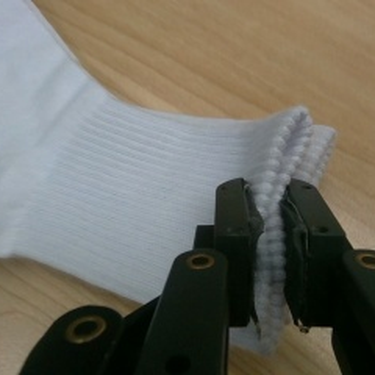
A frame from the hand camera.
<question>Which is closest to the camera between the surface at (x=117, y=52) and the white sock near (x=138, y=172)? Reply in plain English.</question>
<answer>Weighing the surface at (x=117, y=52) against the white sock near (x=138, y=172) for camera distance, the nearer is the white sock near (x=138, y=172).</answer>
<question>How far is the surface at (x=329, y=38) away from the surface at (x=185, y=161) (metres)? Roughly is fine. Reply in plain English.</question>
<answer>The direct distance between the surface at (x=329, y=38) and the surface at (x=185, y=161) works out to 0.10 metres.</answer>
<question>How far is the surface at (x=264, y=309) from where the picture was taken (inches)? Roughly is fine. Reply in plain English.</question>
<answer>The camera is separated from the surface at (x=264, y=309) by 3 inches.</answer>
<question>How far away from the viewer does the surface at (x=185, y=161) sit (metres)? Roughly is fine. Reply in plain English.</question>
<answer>The camera sees the surface at (x=185, y=161) at a depth of 0.13 metres.</answer>
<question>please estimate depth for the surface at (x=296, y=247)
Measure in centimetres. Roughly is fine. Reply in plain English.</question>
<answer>In camera coordinates, the surface at (x=296, y=247) has a depth of 7 centimetres.</answer>
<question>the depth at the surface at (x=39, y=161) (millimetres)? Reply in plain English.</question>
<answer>The distance between the lens and the surface at (x=39, y=161) is 148 millimetres.</answer>
